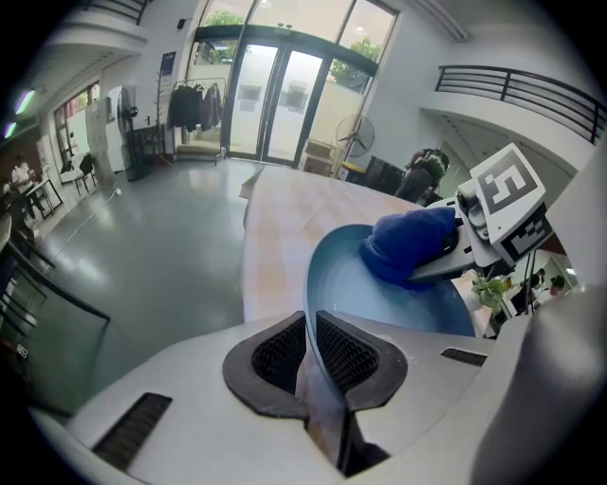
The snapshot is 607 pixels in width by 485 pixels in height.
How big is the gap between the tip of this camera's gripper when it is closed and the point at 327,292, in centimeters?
3.3

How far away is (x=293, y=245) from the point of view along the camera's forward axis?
0.656 ft

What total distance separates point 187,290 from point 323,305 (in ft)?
3.251

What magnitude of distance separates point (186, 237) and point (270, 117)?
2651 millimetres

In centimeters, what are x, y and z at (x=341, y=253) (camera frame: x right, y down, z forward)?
(4.0, 1.4, 16.7)

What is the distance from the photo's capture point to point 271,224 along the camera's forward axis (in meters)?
0.220

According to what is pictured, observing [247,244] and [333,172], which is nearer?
[247,244]

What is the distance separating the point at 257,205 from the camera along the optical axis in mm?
246

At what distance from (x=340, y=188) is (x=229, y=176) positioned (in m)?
2.142

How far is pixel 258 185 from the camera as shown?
0.302 m

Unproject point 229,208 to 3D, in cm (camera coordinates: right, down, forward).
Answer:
(-83.2, -34.5, 139.6)

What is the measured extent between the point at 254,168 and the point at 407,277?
9.533 ft

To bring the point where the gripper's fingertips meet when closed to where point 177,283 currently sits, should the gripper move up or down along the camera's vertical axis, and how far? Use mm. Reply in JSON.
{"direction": "down", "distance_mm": 219}

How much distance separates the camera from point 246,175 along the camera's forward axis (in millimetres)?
2099

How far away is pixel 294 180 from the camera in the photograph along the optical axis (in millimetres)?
382

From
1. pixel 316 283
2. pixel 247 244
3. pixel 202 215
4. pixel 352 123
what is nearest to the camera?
pixel 316 283

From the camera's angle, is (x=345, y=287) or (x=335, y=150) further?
(x=335, y=150)

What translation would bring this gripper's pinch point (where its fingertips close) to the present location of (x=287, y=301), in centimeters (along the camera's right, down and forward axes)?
(-2.8, 0.8, 3.0)

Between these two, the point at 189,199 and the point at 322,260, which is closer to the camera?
the point at 322,260

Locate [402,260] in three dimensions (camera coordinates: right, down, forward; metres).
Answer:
(0.115, 0.023, 0.156)

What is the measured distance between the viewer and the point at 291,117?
7.451 ft

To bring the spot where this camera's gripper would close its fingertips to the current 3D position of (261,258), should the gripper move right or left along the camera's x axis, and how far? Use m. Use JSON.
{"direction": "left", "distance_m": 0.064}

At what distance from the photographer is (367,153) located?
249.9 cm

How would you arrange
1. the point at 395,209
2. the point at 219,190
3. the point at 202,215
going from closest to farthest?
1. the point at 395,209
2. the point at 202,215
3. the point at 219,190

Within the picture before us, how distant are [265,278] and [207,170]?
268.4cm

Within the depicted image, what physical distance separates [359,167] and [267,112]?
6.906 feet

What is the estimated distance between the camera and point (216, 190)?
157.4 cm
